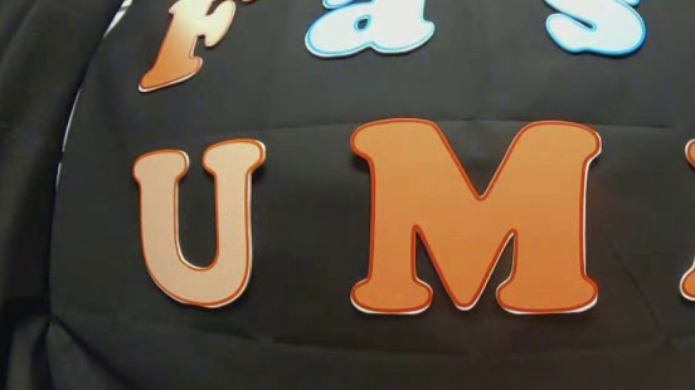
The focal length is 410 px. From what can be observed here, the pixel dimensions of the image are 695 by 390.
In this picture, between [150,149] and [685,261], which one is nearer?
[685,261]

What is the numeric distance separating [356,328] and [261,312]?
16.8cm

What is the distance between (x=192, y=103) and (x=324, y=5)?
12.74 inches

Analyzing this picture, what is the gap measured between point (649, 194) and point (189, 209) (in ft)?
2.562

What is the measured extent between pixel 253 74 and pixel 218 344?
0.546 metres

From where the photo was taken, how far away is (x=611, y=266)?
49.1 cm

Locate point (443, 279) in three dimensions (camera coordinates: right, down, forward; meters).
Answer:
(0.135, 0.137, 0.547)

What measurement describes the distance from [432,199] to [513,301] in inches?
8.07

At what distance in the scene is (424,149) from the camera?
583 millimetres

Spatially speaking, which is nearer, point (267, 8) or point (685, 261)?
point (685, 261)

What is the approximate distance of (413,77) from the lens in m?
0.614

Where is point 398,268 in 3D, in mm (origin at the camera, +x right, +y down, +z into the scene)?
(72, 121, 568)

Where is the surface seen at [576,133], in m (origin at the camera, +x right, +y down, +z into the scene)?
(0.336, -0.113, 0.529)

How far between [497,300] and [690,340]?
0.347m

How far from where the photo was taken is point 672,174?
47.4 centimetres

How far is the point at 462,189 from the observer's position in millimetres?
560

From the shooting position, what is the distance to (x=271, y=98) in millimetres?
679

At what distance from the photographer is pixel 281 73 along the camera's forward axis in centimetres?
68.3

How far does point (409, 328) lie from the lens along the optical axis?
0.557 metres

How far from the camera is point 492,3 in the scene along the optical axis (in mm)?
603

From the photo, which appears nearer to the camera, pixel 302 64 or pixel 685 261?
pixel 685 261
